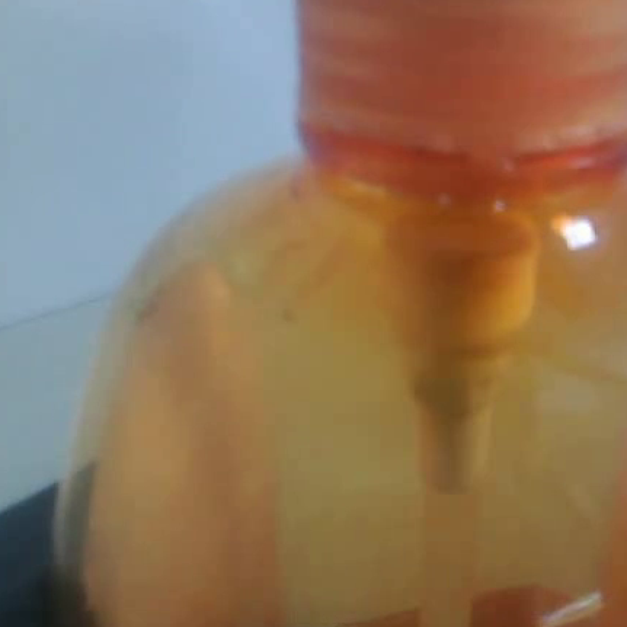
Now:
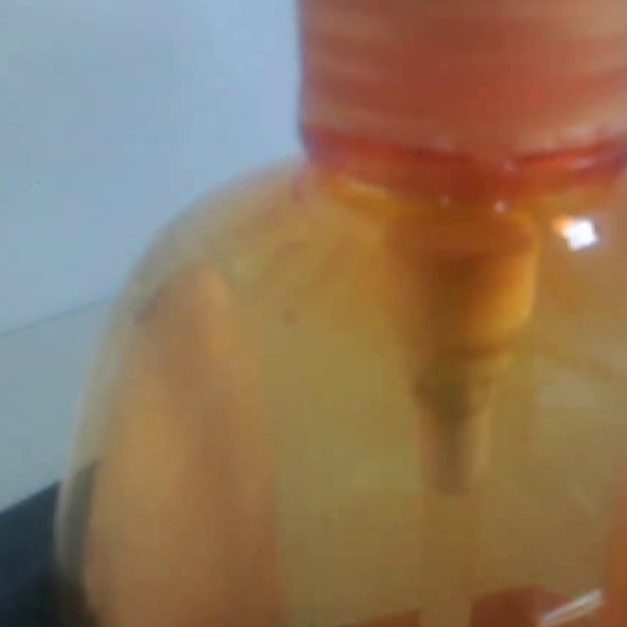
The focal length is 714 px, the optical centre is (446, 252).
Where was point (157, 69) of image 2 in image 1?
[170, 60]
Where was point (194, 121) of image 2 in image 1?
[206, 113]
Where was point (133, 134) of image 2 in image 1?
[145, 125]
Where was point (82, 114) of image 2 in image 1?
[94, 104]
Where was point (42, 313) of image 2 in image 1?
[53, 302]
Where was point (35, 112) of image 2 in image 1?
[48, 102]
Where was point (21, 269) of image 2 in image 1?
[32, 259]
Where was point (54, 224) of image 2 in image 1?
[66, 214]
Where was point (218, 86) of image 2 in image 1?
[231, 78]
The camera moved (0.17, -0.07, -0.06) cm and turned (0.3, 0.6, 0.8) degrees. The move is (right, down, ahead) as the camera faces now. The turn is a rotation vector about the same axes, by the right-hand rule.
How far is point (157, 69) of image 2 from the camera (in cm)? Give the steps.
Same point in image 1: (170, 60)
Lens distortion: small
Corrected for the turn = (170, 60) rotated by (-0.3, -0.6, -0.8) degrees = (159, 67)
Disparity in x = 159 - 157 = 2 px, too small to triangulate
Estimated depth: about 43.6 cm
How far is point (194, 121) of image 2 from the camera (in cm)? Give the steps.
Same point in image 1: (206, 113)
Lens distortion: small
Corrected for the turn = (206, 113) rotated by (-0.3, -0.6, -0.8) degrees = (196, 120)
Disparity in x = 196 - 194 = 2 px, too small to triangulate
Estimated depth: about 46.0 cm
